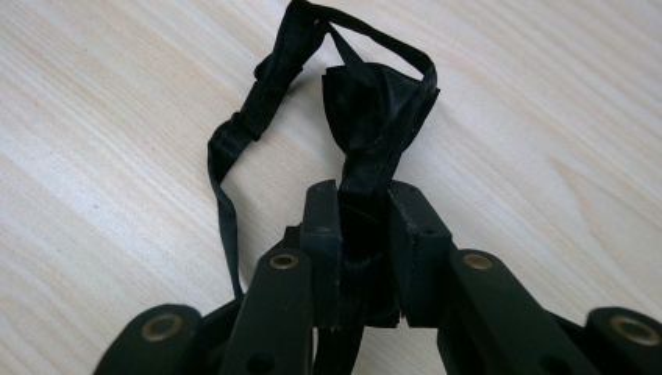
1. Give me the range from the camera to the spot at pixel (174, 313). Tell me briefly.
In camera coordinates, the spot at pixel (174, 313) has a depth of 6.0 cm.
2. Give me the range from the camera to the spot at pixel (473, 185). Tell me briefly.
In camera coordinates, the spot at pixel (473, 185) has a depth of 15.2 cm.
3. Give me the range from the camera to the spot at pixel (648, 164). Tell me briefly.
In camera coordinates, the spot at pixel (648, 164) has a depth of 15.8 cm.
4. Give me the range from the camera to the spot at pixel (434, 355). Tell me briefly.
In camera coordinates, the spot at pixel (434, 355) has a depth of 14.1 cm.
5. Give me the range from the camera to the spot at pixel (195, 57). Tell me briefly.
In camera coordinates, the spot at pixel (195, 57) has a depth of 15.1 cm.
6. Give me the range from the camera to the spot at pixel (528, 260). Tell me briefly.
In camera coordinates, the spot at pixel (528, 260) has a depth of 14.9 cm.
